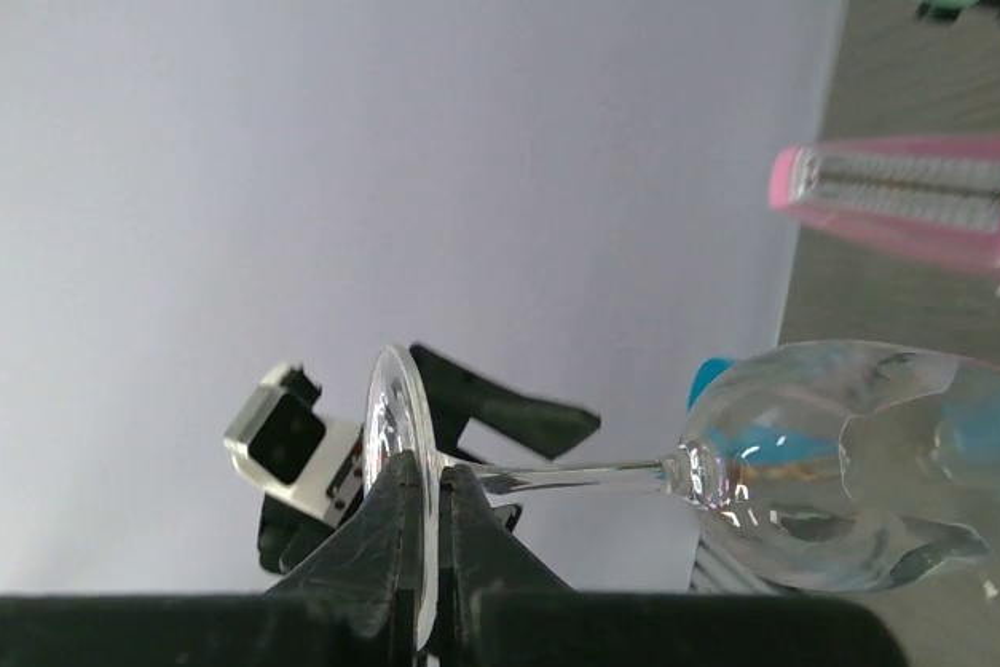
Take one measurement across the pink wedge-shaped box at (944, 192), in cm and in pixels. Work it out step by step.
Actual size ≈ 8.4 cm
Edge pixels: (943, 136), (947, 265)
Apparent size = sqrt((947 - 943)^2 + (265 - 136)^2) = 129 px
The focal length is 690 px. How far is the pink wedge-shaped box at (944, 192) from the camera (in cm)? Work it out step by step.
Distance = focal length * actual size / apparent size = 690 * 8.4 / 129 = 44.9 cm
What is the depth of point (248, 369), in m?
0.802
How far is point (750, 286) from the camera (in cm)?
84.5
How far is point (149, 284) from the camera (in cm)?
77.4
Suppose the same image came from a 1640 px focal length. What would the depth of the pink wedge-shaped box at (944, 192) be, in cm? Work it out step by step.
Distance = focal length * actual size / apparent size = 1640 * 8.4 / 129 = 106.8 cm
